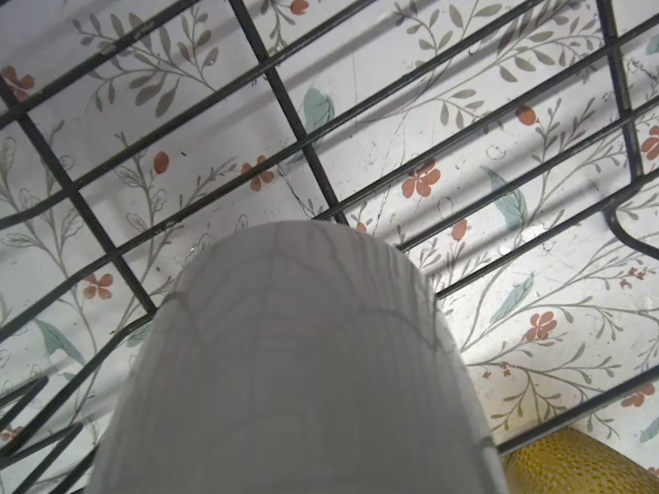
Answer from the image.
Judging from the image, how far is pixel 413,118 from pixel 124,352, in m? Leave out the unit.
0.154
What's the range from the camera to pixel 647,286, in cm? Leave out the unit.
19.9
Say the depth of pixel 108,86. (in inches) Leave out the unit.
5.8
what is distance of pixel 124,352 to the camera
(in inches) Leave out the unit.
6.9
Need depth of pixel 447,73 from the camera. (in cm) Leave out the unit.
16.2
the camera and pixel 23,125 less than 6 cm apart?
No
